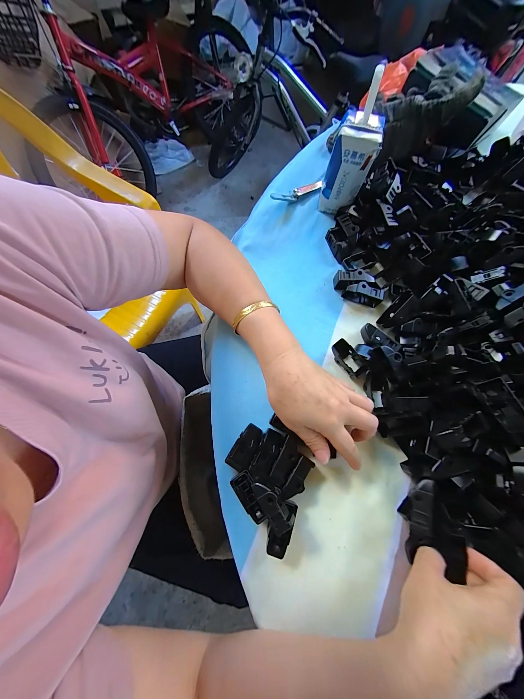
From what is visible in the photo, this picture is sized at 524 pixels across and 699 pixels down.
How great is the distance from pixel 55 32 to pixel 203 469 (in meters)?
1.739

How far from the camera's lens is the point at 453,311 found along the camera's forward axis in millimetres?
292

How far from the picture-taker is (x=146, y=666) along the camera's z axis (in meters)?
0.183

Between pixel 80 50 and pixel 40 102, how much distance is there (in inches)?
10.87

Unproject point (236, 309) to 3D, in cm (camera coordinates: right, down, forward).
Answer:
(-2.9, -4.2, 25.4)

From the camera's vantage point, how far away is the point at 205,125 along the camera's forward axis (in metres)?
1.435

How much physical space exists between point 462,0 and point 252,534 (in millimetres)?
2147

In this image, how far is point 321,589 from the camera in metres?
0.229

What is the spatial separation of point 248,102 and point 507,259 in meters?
1.473

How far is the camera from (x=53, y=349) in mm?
174

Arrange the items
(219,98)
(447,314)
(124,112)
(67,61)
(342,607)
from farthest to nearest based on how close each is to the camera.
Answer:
(219,98) > (124,112) > (67,61) > (447,314) > (342,607)

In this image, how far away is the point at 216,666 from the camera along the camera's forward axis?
199 mm

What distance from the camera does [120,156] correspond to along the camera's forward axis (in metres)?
1.264

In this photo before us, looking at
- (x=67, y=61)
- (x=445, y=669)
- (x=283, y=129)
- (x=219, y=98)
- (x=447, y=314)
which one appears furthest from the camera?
(x=283, y=129)

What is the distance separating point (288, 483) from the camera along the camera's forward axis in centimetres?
24.1

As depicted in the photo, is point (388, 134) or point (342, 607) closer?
point (342, 607)

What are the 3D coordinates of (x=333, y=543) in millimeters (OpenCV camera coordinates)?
(75, 206, 243)

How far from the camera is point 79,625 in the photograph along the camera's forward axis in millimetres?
168

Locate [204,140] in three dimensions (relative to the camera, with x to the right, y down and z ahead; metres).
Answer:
(-0.374, -1.331, 1.545)

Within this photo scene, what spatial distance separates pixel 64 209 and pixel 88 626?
12.62 inches

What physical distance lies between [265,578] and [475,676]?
6.33 inches

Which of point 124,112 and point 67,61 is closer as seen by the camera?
point 67,61
